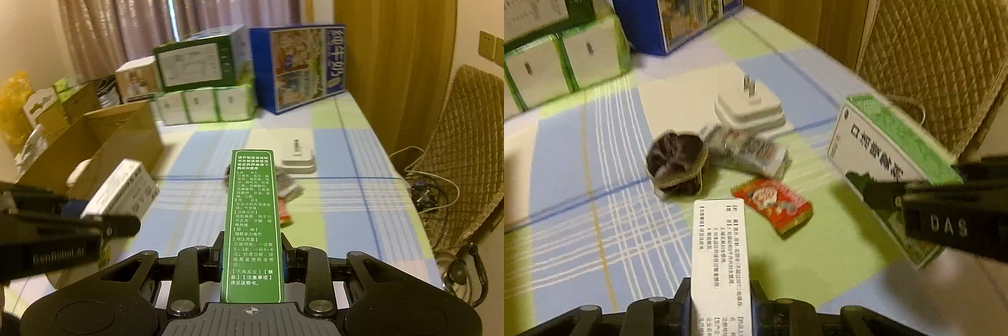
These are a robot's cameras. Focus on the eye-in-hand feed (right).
Question: Report the depth value at the white box at [721, 276]. In cm, please.
Answer: 13.3 cm

Question: With the gripper opened to 8 cm, will the red foil snack packet at [780, 205] fit between the fingers? Write 1 for yes and 0 for no.
Answer: 1

Question: Q: distance between the dark velvety scrunchie at [678, 163] and the crinkled silver packet at [752, 150] (cm)?
Answer: 7.2 cm

